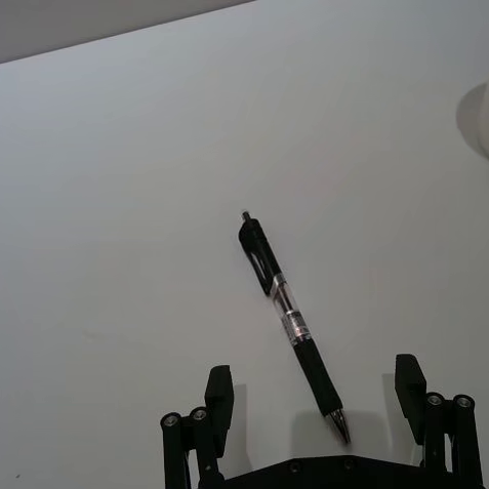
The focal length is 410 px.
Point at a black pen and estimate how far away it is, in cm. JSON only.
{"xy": [286, 313], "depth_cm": 22.2}
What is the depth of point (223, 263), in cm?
24.7
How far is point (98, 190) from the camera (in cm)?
27.6
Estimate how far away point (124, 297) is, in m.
0.238
